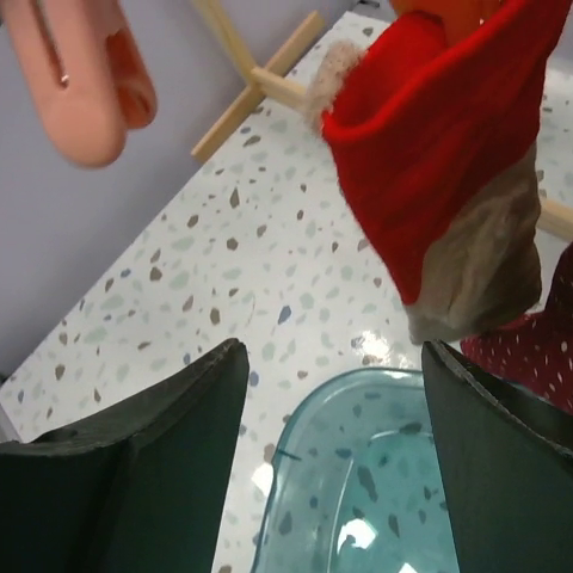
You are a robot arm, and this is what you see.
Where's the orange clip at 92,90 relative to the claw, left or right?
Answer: left
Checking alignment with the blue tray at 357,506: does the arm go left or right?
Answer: right
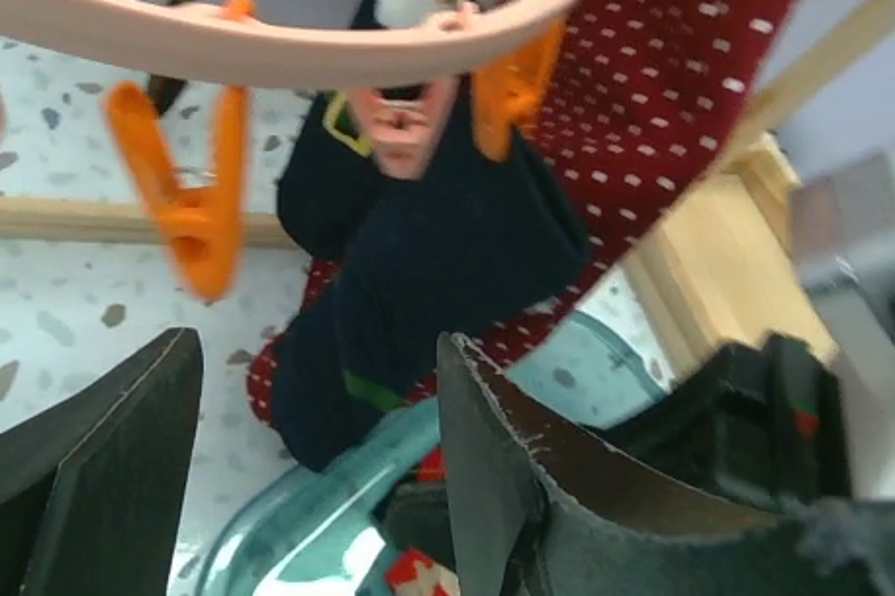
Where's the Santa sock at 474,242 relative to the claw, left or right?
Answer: right
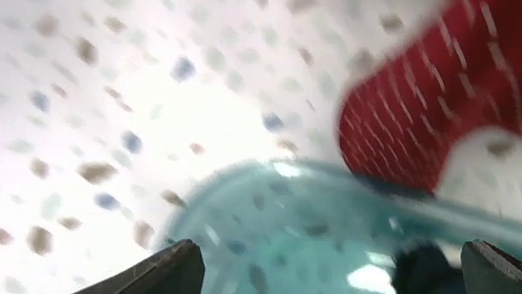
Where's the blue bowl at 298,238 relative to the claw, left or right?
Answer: left
